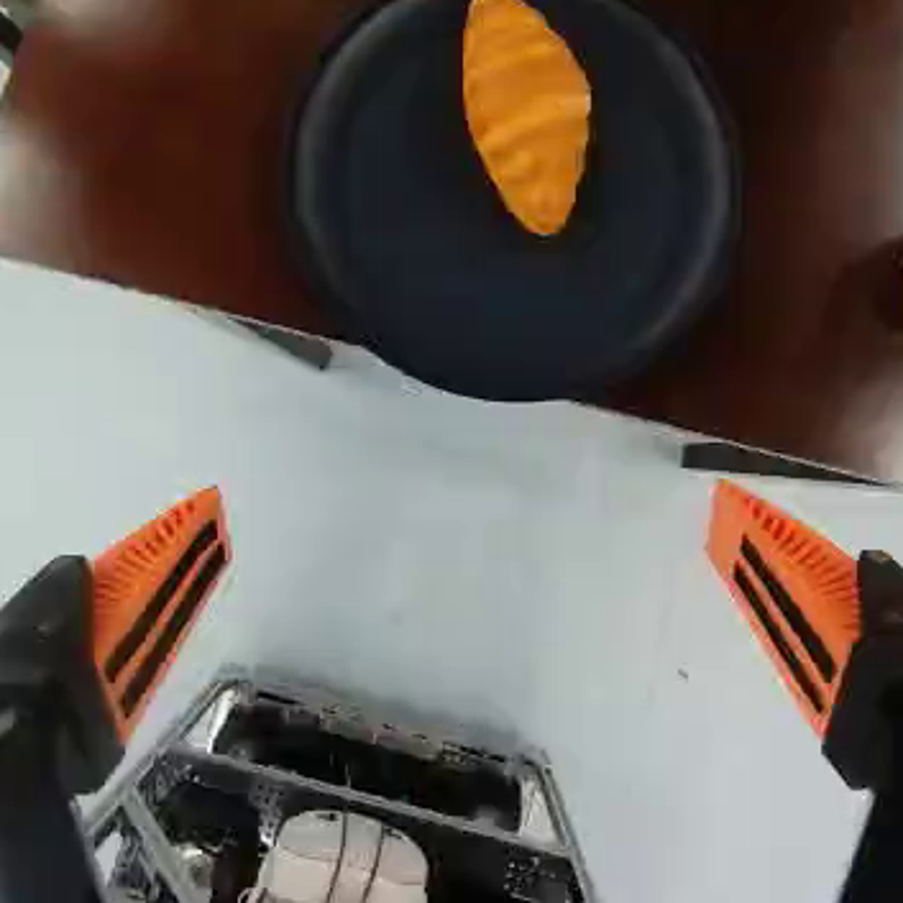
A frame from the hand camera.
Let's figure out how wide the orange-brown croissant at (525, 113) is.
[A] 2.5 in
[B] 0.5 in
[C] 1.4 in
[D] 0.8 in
A
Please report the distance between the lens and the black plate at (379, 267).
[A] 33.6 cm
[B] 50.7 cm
A
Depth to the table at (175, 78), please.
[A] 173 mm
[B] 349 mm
B
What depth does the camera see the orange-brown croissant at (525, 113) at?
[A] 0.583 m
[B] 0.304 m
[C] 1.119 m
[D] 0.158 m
B
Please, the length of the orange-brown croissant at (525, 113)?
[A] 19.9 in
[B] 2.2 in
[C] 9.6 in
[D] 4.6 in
D
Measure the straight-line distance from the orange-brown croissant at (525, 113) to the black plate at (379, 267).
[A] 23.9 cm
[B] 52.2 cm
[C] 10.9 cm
C
